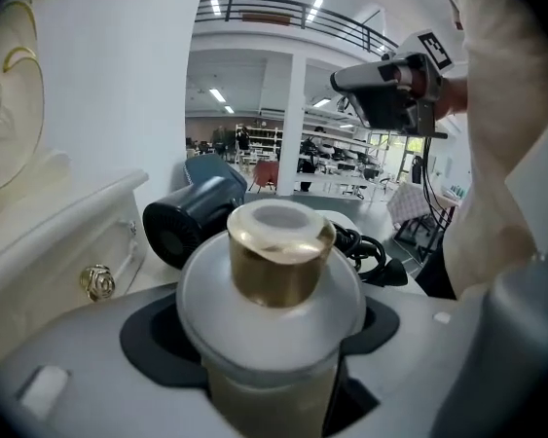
- Okay, the surface at (224, 163) versus the surface at (361, 95): which one's closer to the camera?
- the surface at (361, 95)
- The surface at (310, 145) or the surface at (289, 123), which one's closer?
- the surface at (289, 123)
- Camera-to-surface at (371, 209) range?
- ~2.60 m
- Of the surface at (338, 200) and the surface at (354, 191), which lies nearer to the camera?
- the surface at (338, 200)
